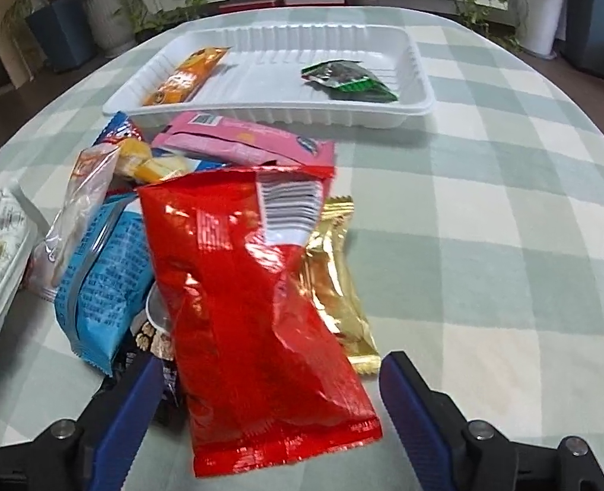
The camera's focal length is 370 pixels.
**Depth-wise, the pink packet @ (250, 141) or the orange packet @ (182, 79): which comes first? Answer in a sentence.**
Of the pink packet @ (250, 141) and the orange packet @ (182, 79), nearest the camera position is the pink packet.

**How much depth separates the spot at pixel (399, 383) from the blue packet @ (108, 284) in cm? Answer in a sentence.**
The depth of the blue packet @ (108, 284) exceeds that of the spot at pixel (399, 383) by 5 centimeters.

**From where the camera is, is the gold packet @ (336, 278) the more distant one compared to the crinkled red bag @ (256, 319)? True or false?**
True.

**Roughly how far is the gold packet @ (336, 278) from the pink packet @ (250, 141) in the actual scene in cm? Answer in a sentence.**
The vector from the gold packet @ (336, 278) to the pink packet @ (250, 141) has a length of 11 centimeters.

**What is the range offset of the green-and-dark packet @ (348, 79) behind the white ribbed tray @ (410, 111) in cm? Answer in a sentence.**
The offset in depth of the green-and-dark packet @ (348, 79) relative to the white ribbed tray @ (410, 111) is 5 centimeters.

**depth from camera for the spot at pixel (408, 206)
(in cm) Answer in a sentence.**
The distance between the camera and the spot at pixel (408, 206) comes out to 21 centimeters.

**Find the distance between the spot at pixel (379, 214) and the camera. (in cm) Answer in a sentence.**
By my estimate, the spot at pixel (379, 214) is 21 centimeters from the camera.

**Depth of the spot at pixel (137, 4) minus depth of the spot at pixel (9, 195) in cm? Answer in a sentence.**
Taking the spot at pixel (9, 195) as the reference, the spot at pixel (137, 4) is farther away by 148 centimeters.

